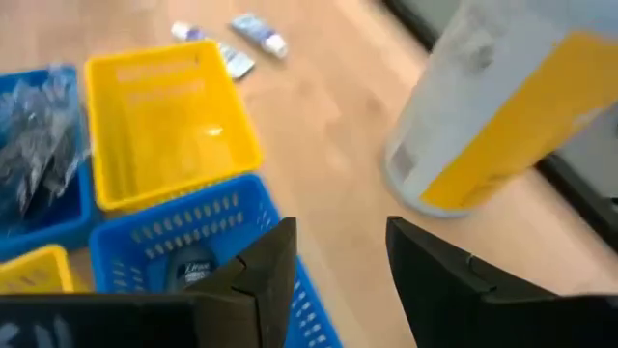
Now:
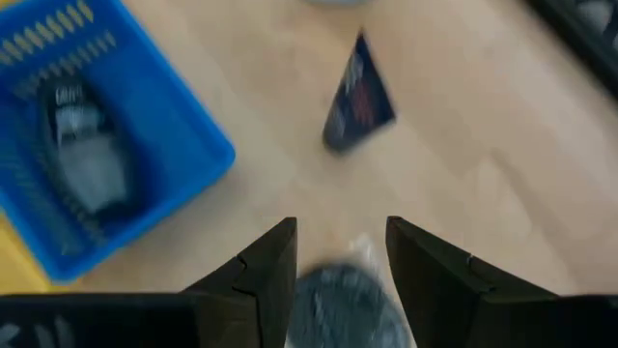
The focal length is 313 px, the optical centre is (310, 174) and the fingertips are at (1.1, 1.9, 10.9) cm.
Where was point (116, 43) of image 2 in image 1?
[241, 220]
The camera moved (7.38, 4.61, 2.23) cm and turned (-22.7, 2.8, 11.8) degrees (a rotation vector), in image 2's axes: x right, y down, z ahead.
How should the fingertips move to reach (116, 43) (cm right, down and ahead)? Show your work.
Same point in image 1: (241, 220)
Lens distortion: small
Without the rotation = (241, 220) rotated by (22.7, -2.8, -11.8) degrees = (222, 110)
Parallax in x = 222 − 116 = 106 px
Pixels from centre = 222 − 310 = -88 px
Depth = (focal length × move right − pixels from centre × move ahead) / parallax = (313 × 7.38 − (-88) × 2.23) / 106 = (2309.94 − (-196.24)) / 106 = 2506.18 / 106 = 23.6 cm
Right of the camera ≈ -14.8 cm
Down from the camera ≈ -10.0 cm
Offset = (right, down, depth) − fingertips = (-14.8, -10.0, 23.6) − (1.1, 1.9, 10.9) = (-15.9, -11.9, 12.7) cm
If I closed now, would that point be between the fingertips? no
